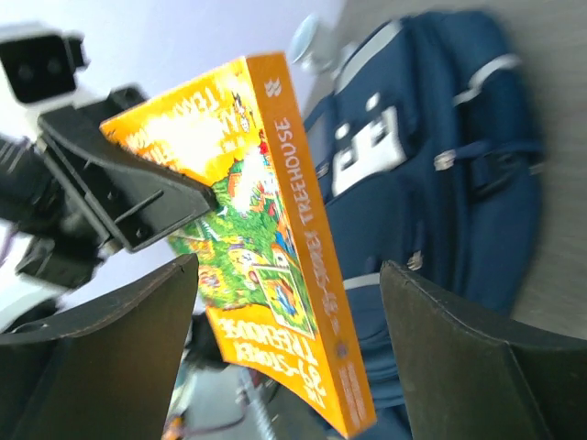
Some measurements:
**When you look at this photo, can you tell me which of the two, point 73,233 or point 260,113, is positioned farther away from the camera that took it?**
point 73,233

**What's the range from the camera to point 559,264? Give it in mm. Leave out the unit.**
269

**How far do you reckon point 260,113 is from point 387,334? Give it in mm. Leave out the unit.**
218

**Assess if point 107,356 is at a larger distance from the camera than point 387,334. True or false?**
false

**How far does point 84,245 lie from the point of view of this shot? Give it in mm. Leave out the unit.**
325

